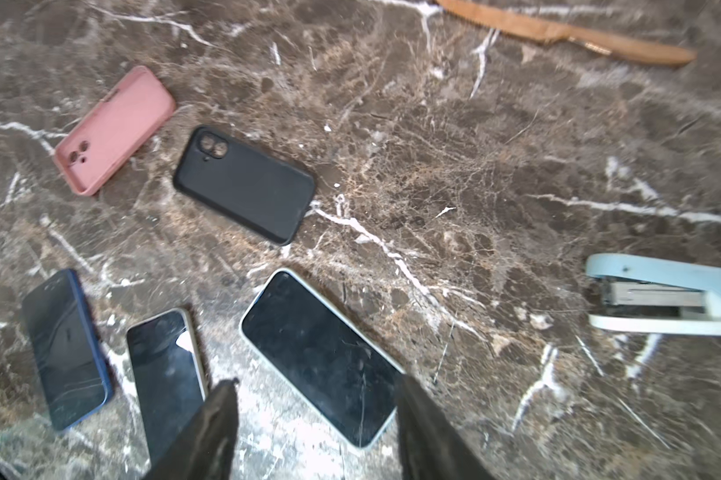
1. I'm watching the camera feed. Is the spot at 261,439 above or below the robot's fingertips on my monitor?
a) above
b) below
b) below
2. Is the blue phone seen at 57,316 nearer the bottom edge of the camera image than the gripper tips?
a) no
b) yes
a) no
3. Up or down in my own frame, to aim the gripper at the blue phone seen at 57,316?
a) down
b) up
a) down
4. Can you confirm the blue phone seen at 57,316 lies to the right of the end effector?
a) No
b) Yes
a) No
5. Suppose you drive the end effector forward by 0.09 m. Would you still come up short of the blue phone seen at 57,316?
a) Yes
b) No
a) Yes
